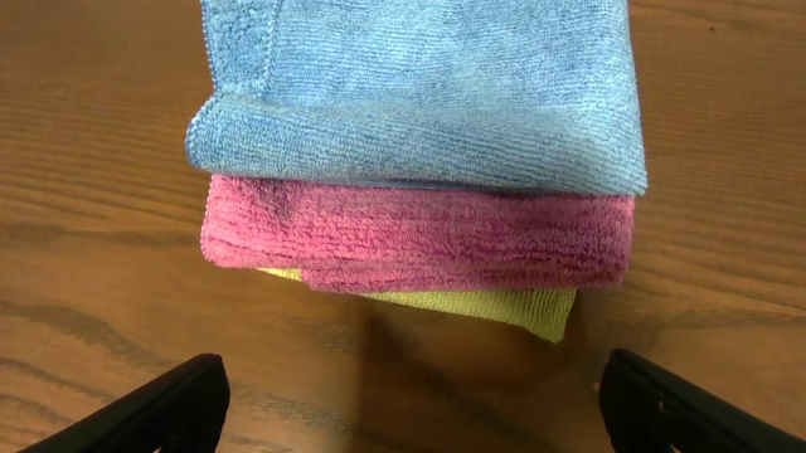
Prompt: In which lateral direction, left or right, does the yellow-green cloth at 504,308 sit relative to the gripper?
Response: Right

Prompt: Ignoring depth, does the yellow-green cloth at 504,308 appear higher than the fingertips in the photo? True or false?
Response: True

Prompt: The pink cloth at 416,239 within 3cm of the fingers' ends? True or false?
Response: False

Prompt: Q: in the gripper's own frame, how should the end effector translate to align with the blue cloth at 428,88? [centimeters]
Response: 0.8cm right, 5.3cm up

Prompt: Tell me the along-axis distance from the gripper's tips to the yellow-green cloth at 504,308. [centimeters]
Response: 6.4cm

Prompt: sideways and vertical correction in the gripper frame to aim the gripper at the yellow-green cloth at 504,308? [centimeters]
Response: 4.0cm right, 3.1cm down

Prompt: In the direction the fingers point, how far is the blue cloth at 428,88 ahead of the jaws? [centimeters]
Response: 8.0cm

